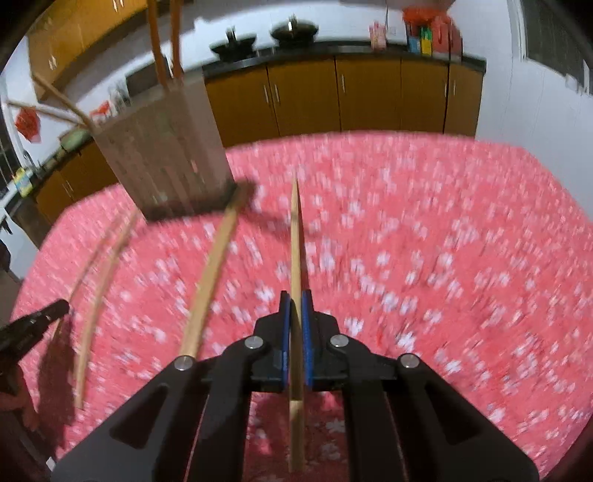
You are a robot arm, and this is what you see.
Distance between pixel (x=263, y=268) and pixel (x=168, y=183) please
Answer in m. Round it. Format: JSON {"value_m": 0.14}
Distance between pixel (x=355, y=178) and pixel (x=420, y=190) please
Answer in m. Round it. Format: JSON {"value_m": 0.07}
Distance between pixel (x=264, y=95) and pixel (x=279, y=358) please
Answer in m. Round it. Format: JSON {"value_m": 1.33}
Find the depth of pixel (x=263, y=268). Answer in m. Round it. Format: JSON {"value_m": 0.18}
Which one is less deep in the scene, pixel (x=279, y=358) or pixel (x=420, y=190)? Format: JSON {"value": "pixel (x=279, y=358)"}
